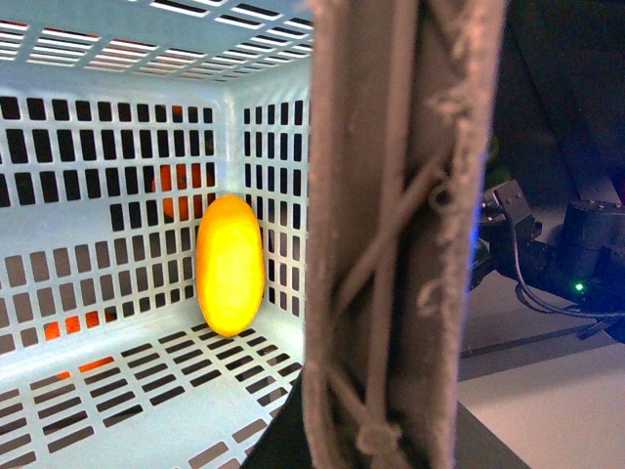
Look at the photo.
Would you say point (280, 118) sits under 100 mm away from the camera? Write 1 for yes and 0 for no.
0
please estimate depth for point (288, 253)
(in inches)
Somewhere near 11.6 in.
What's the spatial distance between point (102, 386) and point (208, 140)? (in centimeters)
They're about 19.9 cm apart.
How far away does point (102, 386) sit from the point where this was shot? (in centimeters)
It's about 27.1 cm away.
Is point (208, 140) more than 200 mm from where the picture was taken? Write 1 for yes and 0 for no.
1
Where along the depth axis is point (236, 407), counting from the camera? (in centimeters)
Point (236, 407) sits about 25.9 cm away.
